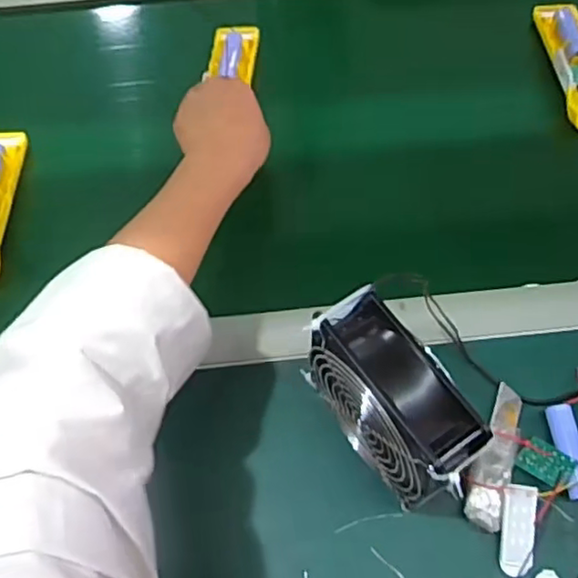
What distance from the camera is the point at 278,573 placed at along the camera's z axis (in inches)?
16.59

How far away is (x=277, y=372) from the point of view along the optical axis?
0.489 metres

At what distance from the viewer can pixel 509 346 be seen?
1.797 ft

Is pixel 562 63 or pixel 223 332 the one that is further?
pixel 562 63

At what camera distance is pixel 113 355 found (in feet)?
1.116

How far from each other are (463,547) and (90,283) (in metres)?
0.295

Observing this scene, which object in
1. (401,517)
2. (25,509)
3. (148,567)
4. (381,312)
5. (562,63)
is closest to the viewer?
(25,509)

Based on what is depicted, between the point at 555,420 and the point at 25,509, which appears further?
the point at 555,420

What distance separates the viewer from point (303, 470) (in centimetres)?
45.1

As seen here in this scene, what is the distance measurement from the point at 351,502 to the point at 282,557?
0.060 meters

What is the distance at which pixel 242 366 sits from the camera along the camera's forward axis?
0.485 m

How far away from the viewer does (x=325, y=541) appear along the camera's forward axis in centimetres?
42.9

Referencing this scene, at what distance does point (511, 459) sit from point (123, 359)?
276 millimetres

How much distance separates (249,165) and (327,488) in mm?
248

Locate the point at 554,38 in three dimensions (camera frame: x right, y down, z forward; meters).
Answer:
(0.265, -0.249, 0.645)

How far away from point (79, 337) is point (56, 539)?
107 millimetres

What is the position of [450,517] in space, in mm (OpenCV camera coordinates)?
(110, 156, 430)

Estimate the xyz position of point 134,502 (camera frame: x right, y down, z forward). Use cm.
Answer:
(-7.6, 10.6, 31.3)

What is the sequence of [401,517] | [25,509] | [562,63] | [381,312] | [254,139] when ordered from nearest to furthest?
[25,509]
[381,312]
[401,517]
[254,139]
[562,63]

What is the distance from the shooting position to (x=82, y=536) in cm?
27.1

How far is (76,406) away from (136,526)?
0.065m

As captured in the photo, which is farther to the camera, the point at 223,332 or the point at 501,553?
the point at 223,332

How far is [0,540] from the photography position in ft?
0.827
